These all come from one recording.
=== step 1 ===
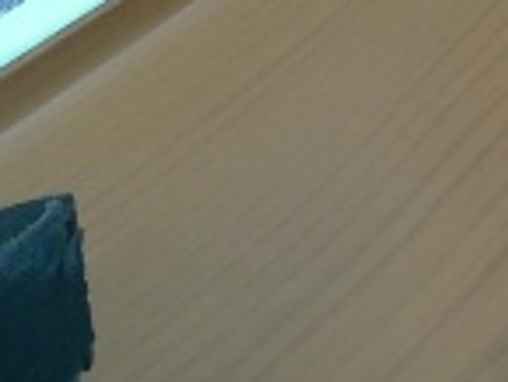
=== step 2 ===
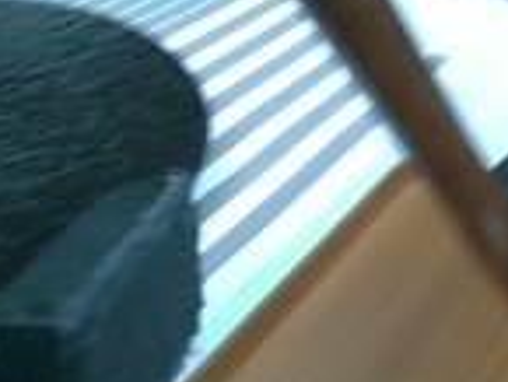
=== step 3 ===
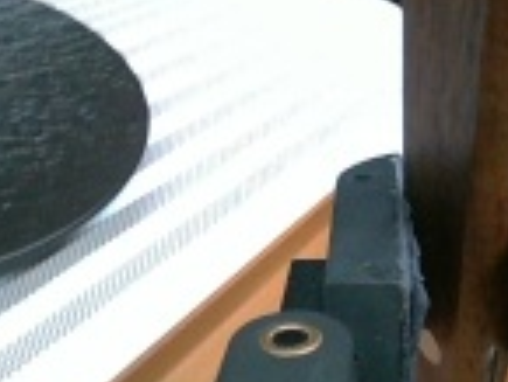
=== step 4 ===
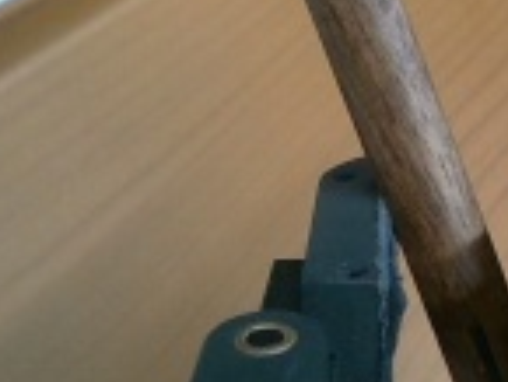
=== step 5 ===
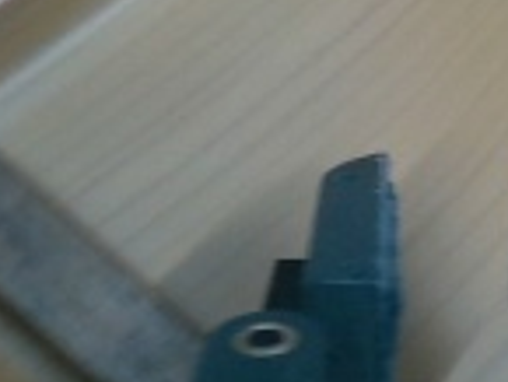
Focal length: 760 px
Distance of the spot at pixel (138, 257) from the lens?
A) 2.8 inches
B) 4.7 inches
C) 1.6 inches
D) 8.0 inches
B
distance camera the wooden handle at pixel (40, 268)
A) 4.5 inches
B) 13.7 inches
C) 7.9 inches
A
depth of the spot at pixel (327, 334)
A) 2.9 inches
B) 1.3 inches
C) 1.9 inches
A
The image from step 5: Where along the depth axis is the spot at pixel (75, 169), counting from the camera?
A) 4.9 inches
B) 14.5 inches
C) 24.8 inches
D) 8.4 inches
A
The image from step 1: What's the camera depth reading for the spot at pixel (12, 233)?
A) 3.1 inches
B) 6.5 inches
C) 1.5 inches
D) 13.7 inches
A
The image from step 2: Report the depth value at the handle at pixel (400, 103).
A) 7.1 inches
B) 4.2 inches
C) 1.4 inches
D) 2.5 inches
B
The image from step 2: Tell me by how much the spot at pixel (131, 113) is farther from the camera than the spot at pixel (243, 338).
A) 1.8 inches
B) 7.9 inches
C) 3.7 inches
C
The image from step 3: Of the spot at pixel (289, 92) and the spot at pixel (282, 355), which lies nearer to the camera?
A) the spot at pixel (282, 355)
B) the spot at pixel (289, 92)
A
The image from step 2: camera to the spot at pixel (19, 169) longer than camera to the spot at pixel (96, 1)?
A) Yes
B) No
B
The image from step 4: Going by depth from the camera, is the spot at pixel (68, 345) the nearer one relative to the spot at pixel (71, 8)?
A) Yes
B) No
A
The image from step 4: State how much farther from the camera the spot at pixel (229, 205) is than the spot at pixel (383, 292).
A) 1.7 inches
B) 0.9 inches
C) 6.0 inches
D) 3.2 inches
D
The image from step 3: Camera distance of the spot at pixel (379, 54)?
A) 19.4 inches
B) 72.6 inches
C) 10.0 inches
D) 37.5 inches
A
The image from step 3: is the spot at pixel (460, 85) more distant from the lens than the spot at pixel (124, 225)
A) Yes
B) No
B
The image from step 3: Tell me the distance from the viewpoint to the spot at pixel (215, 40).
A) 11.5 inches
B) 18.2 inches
B
